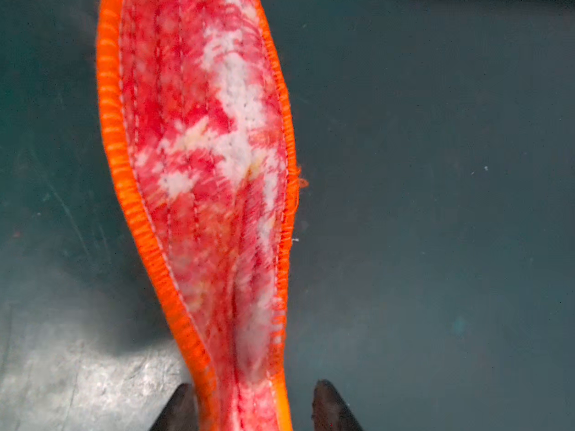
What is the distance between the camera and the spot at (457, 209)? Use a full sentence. Seen from the camera, the spot at (457, 209) lies at a depth of 196 mm.
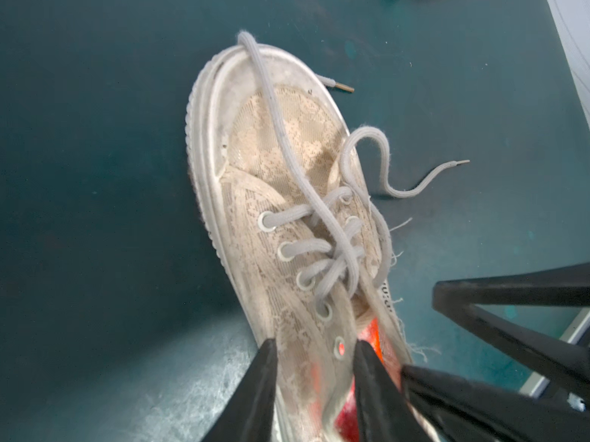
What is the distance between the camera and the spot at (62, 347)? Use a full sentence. Seen from the camera, the spot at (62, 347) lies at a depth of 131 mm.
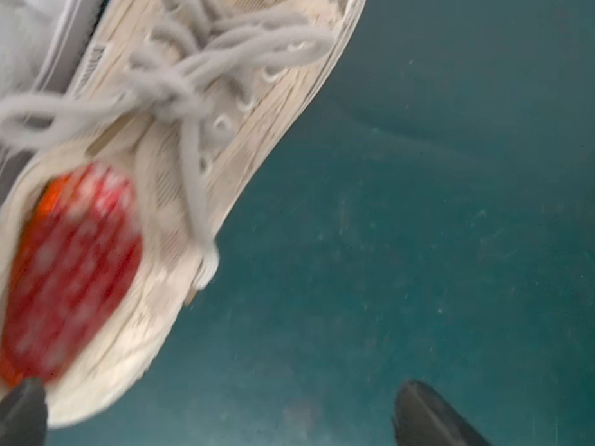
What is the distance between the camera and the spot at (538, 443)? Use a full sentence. Seen from the camera, the spot at (538, 443) lies at a depth of 232 mm.
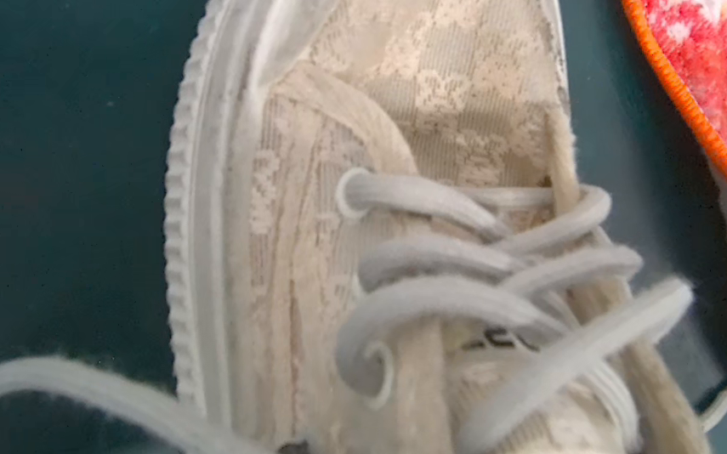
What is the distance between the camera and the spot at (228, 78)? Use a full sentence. Seen from the camera, the spot at (228, 78) lies at a depth of 115 mm.
